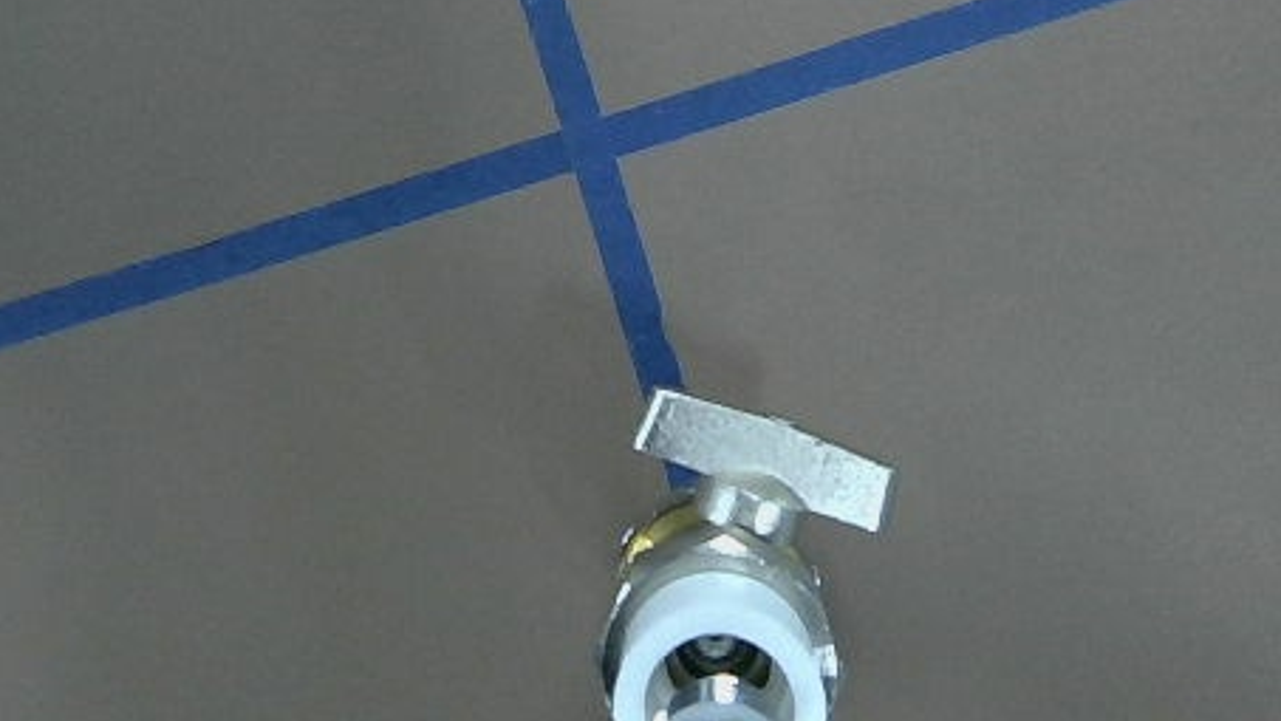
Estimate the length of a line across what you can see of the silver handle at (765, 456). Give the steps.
Physical size ≈ 4.8 cm
Edge pixels: (648, 413), (886, 501)
Apparent size = √((886 − 648)² + (501 − 413)²) = 254 px
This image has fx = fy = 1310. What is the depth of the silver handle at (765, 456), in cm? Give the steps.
Depth = focal length × physical size ÷ apparent size = 1310 × 4.8 ÷ 254 = 24.8 cm
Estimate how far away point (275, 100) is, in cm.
31.1
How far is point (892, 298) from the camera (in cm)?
29.8
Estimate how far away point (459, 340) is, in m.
0.305
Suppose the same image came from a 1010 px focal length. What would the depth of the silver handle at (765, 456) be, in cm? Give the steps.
Depth = focal length × physical size ÷ apparent size = 1010 × 4.8 ÷ 254 = 19.1 cm
